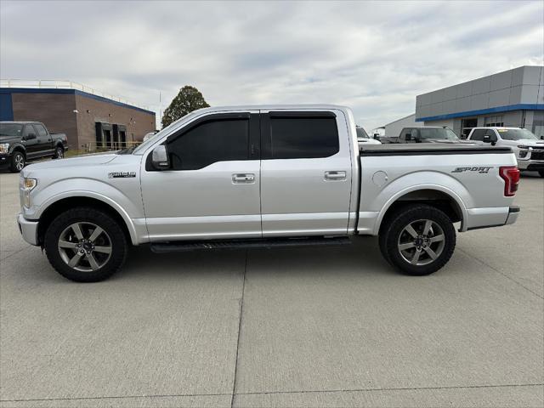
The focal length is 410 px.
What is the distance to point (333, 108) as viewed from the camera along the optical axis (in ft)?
15.5

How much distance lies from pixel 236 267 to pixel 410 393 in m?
2.83

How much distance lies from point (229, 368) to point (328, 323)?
1.06 m

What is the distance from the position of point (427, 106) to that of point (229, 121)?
49.0 m

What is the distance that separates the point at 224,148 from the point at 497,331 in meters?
3.15

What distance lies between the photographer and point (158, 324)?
3600mm

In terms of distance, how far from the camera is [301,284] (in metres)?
4.54

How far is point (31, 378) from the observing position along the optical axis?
2.81m

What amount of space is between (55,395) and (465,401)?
2.61 metres

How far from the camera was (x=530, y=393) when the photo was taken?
2623 mm

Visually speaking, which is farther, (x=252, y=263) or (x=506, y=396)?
(x=252, y=263)

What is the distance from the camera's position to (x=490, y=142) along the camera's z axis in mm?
15789

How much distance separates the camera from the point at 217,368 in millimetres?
2928

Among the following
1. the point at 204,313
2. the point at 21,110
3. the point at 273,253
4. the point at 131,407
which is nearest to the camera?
the point at 131,407

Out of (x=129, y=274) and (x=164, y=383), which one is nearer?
(x=164, y=383)

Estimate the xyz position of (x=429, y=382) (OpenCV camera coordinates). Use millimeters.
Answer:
(1064, 1208, 2752)

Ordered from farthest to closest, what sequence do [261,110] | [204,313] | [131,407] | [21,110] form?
1. [21,110]
2. [261,110]
3. [204,313]
4. [131,407]

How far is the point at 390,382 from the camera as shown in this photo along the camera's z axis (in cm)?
275

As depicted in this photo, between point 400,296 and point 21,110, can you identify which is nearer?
point 400,296

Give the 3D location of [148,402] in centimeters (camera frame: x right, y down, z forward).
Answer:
(-78, 125, 256)

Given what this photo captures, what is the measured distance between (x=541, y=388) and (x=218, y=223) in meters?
3.15

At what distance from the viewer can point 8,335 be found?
340cm

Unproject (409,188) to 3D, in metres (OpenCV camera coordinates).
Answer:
(1.55, -0.18, 4.62)
